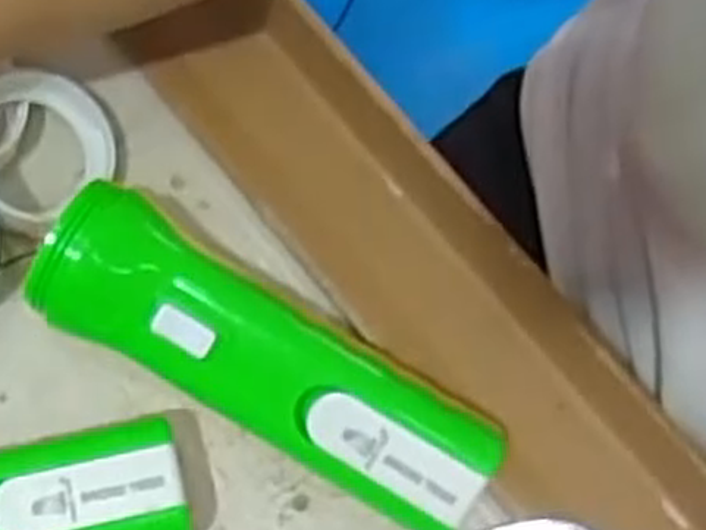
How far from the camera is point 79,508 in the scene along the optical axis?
345mm

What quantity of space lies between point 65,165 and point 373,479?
0.517 ft

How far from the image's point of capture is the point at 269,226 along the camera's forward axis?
0.407m

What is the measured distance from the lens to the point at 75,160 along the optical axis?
0.407 m

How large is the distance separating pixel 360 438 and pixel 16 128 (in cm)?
16.4

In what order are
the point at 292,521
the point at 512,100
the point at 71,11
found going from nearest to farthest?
1. the point at 71,11
2. the point at 292,521
3. the point at 512,100

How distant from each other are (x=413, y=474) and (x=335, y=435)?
2.7 centimetres

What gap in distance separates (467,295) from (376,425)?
0.076m

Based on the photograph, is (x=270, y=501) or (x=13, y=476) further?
(x=270, y=501)

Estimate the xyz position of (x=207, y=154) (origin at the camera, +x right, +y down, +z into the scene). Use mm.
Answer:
(-52, -40, 411)

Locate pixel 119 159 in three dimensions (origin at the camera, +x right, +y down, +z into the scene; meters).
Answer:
(-0.084, -0.038, 0.410)

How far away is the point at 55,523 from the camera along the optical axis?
0.343m

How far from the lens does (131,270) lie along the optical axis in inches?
14.10

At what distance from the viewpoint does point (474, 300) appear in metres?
0.413

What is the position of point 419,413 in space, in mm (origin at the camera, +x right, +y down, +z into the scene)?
(21, 46, 361)

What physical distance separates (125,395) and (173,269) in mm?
56

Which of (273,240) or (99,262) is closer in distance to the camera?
(99,262)

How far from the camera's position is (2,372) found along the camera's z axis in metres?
0.387

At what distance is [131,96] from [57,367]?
10.3cm

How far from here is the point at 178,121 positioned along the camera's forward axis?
0.412m

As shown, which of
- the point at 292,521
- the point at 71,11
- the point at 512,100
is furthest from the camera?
the point at 512,100

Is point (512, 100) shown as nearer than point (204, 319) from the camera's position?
No

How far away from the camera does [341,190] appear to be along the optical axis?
1.342 ft
